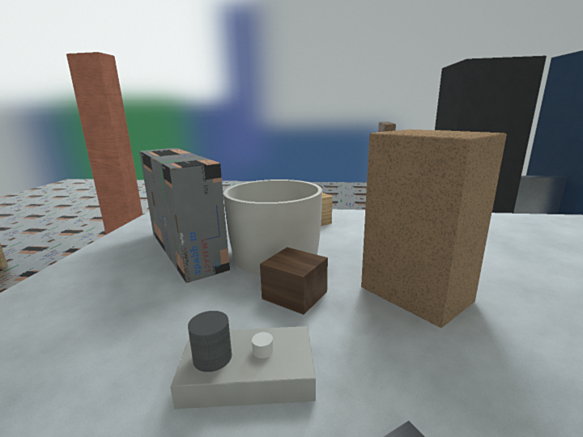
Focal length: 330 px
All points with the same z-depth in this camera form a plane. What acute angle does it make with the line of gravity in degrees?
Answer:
19°
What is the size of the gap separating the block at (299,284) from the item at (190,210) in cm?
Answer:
6.4cm
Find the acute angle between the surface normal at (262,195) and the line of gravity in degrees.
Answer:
89°
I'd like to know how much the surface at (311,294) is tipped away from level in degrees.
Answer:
90°
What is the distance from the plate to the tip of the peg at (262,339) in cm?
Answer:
0.9cm
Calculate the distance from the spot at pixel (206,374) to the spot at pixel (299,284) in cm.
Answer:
10.1cm
